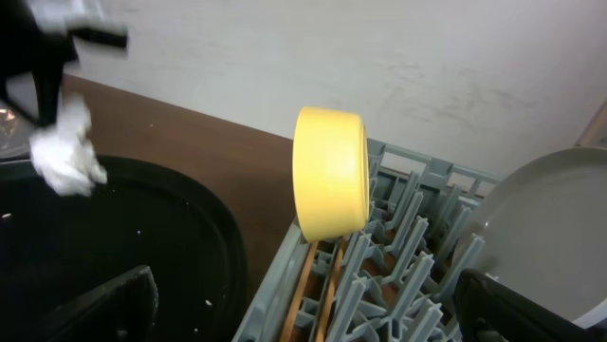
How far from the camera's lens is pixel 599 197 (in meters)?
0.260

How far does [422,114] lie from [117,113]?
57.4 centimetres

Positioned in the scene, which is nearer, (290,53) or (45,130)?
(45,130)

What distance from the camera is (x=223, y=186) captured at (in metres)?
0.445

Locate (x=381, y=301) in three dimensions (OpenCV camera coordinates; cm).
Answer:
(7.8, 12.7, 29.6)

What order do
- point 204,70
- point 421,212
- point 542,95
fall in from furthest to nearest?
point 204,70
point 542,95
point 421,212

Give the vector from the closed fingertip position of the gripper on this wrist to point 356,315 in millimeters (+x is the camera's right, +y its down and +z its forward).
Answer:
(49, 93, 174)

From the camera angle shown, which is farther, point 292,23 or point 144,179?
point 292,23

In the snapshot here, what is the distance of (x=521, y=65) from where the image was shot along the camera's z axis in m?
0.497

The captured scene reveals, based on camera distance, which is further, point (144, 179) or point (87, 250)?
point (144, 179)

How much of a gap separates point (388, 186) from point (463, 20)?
299 mm

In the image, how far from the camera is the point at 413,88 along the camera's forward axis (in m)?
0.550

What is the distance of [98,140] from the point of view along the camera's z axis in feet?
1.590

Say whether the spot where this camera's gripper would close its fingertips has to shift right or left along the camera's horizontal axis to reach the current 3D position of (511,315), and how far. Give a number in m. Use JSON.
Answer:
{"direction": "right", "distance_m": 0.049}

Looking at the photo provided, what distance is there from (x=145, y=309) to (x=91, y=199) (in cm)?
33.7

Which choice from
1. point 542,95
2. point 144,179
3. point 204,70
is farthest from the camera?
point 204,70

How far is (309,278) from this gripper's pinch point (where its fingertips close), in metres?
0.234

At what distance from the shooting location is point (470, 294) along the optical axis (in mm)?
86

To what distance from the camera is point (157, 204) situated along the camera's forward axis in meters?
0.377

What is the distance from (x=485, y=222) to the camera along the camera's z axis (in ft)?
1.153

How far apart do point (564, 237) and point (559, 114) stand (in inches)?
13.70

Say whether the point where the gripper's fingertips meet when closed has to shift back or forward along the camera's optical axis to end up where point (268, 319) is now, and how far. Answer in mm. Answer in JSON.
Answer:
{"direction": "forward", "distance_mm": 87}

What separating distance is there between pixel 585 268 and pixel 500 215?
103 mm

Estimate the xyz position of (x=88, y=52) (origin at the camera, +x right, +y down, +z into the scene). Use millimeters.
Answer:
(-468, -258, 672)

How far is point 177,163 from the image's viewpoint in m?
0.473

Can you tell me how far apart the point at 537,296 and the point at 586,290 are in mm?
40

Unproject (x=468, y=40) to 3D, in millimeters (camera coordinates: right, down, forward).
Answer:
(274, -212, 500)
